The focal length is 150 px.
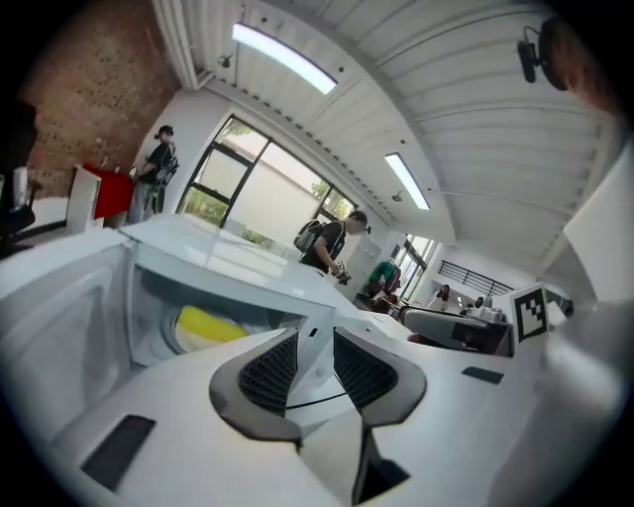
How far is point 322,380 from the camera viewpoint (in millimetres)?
305

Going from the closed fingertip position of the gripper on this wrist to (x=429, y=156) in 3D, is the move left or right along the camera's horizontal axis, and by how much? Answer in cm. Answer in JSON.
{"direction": "right", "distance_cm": 138.4}

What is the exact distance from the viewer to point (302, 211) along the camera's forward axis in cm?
321.7

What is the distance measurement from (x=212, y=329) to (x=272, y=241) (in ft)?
9.902

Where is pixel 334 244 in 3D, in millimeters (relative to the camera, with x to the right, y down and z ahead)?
(172, -103, 1461)

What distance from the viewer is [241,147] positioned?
2.293 meters

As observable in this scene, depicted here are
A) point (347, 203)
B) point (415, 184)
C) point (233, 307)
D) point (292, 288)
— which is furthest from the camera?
point (347, 203)

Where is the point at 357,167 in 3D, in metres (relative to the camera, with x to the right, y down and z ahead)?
(0.807, -1.743, 2.710)

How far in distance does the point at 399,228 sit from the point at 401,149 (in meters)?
2.585

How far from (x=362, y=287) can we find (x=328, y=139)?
12.277 ft

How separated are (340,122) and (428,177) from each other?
1.578m

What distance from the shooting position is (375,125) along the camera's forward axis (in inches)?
60.07

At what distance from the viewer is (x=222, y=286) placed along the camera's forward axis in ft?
0.579

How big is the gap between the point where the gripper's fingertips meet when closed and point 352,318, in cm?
20.4

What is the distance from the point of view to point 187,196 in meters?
2.161

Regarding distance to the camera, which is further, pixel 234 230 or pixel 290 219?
pixel 290 219

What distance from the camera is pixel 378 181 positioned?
2780mm

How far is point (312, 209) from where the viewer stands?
329.6 cm

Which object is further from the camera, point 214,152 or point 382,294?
point 382,294

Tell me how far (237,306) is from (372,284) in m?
4.255

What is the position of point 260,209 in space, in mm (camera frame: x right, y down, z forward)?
(-1134, -903, 2824)

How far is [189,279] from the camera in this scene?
0.503 ft

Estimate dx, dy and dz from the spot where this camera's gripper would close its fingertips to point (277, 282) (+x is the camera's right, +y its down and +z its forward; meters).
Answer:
(-0.077, -0.003, 0.148)

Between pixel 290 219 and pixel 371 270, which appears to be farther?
pixel 371 270

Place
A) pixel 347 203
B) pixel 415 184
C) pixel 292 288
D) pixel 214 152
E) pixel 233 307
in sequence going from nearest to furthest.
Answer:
1. pixel 292 288
2. pixel 233 307
3. pixel 415 184
4. pixel 214 152
5. pixel 347 203

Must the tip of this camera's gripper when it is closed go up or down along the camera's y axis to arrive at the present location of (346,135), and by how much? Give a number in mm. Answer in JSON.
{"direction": "up", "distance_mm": 1944}

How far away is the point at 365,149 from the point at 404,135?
76.8 cm
